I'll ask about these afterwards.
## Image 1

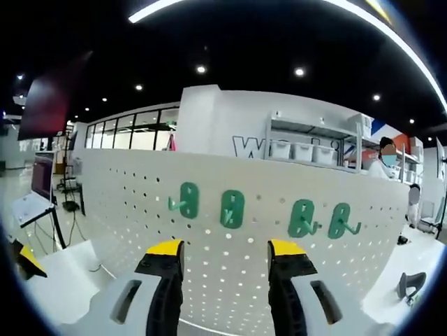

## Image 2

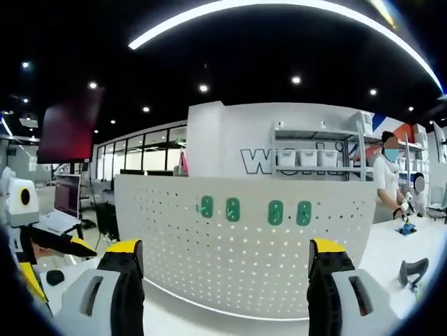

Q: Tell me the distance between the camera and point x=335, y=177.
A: 214.9 centimetres
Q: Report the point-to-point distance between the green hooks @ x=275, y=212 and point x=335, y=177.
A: 269.9 centimetres
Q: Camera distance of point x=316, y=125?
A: 229.9 centimetres
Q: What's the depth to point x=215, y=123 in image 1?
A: 256.4 centimetres
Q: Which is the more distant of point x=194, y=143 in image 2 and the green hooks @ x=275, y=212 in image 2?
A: point x=194, y=143 in image 2
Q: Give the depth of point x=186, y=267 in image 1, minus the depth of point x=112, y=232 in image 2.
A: -169.0 centimetres
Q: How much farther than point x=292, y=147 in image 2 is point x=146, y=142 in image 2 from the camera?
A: 172.2 centimetres
